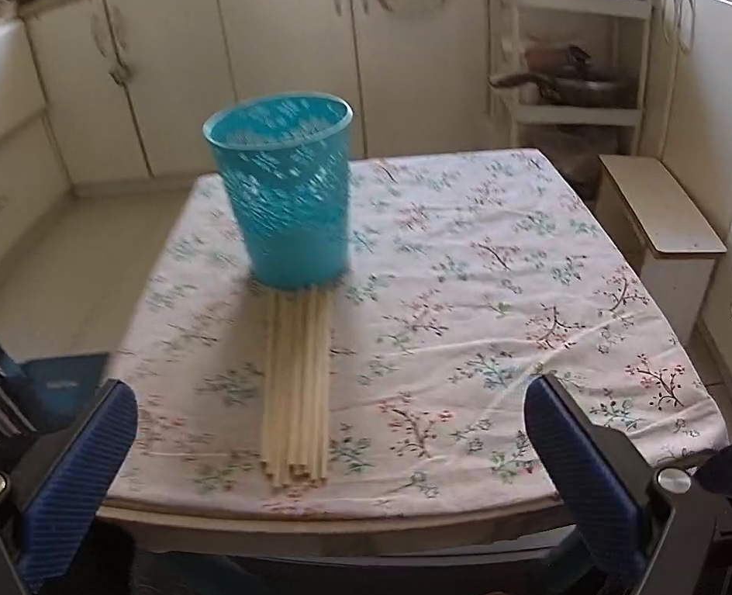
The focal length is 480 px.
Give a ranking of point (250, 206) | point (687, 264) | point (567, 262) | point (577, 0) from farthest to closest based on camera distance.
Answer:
1. point (577, 0)
2. point (687, 264)
3. point (567, 262)
4. point (250, 206)

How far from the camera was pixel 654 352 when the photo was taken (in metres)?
0.346

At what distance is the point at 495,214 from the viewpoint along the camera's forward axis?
527 millimetres

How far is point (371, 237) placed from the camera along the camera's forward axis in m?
0.515

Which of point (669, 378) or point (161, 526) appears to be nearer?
point (161, 526)

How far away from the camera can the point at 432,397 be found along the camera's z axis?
350 mm

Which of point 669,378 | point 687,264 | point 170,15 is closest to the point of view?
point 669,378

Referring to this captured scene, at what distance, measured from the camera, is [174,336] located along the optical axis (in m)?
0.415

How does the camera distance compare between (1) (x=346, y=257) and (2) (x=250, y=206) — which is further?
(1) (x=346, y=257)

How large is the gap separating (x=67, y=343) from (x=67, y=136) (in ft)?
2.714

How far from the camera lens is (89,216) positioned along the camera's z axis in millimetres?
1460

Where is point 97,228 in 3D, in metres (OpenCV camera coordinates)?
(-0.896, -0.218, 1.402)

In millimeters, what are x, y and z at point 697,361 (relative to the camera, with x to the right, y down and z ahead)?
(676, 144, 797)

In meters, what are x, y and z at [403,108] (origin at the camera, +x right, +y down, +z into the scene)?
(0.112, -0.531, 1.277)

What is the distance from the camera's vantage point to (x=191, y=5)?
42.60 inches

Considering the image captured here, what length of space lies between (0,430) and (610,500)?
0.777 meters

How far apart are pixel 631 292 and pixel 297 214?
319 millimetres

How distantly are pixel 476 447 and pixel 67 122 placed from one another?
5.424ft

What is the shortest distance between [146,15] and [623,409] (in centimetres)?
144.6

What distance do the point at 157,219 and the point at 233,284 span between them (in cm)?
110.0

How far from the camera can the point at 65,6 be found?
105.0cm

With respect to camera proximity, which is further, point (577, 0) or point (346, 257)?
point (577, 0)

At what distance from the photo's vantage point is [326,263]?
450 mm
